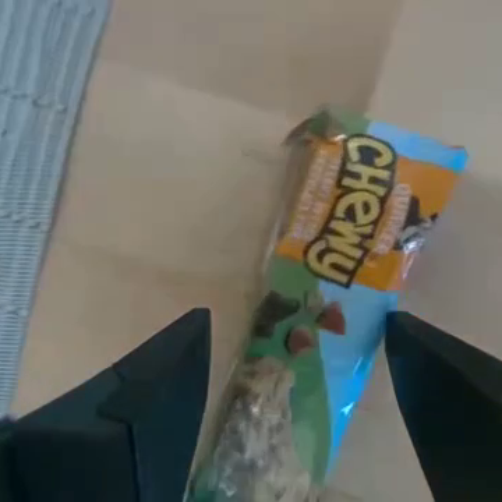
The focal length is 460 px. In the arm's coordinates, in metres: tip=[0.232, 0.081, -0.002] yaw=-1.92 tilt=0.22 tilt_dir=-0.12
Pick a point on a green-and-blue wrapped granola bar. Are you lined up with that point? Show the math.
Green-and-blue wrapped granola bar: at (340, 301)
Spot straight below the gripper: (307, 329)
Offset right in the picture ~ 0.008 m
Offset up in the picture ~ 0.008 m
Picture right, in the arm's axes = (cos(yaw), sin(yaw)) = (cos(-1.92), sin(-1.92)) = (-0.342, -0.940)
Picture up, in the arm's axes = (-sin(yaw), cos(yaw)) = (0.940, -0.342)
Move = offset right * picture right + offset up * picture up = 0.008 * (-0.342, -0.940) + 0.008 * (0.940, -0.342) = (0.005, -0.010) m
New position = tip + move = (0.232, 0.081) + (0.005, -0.010) = (0.237, 0.071) m
Distance to move = sqrt(0.005**2 + (-0.010)**2) = 0.011 m
Lined up (within 0.02 m)? 0.011 < 0.02, so yes
